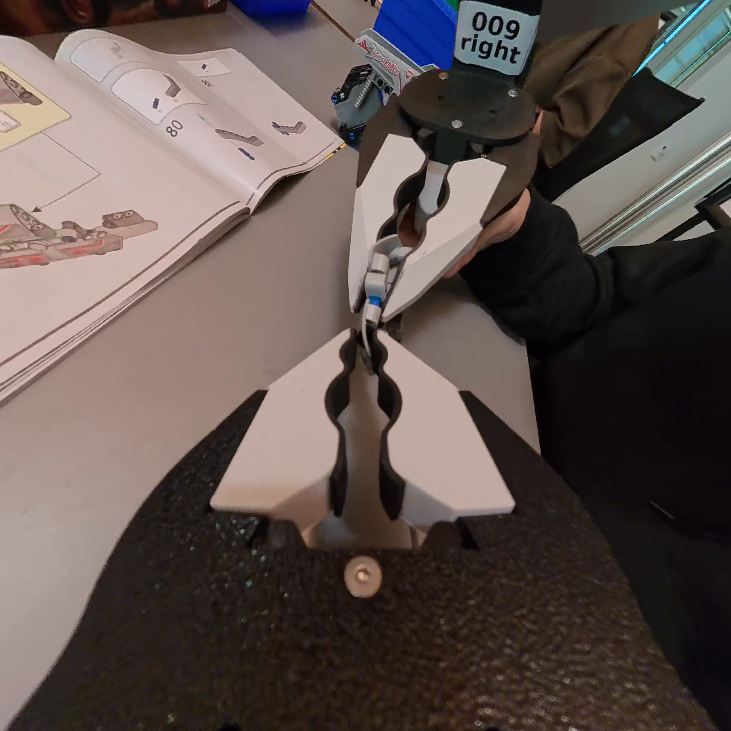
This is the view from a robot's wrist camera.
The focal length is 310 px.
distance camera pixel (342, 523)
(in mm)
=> Close to 146mm.
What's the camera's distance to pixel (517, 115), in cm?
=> About 16.4cm.
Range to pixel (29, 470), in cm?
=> Approximately 10.1cm.
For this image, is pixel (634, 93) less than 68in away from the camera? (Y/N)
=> Y.
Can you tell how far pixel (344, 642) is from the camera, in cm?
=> I'd say 4.3cm.
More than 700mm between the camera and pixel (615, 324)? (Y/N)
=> N.
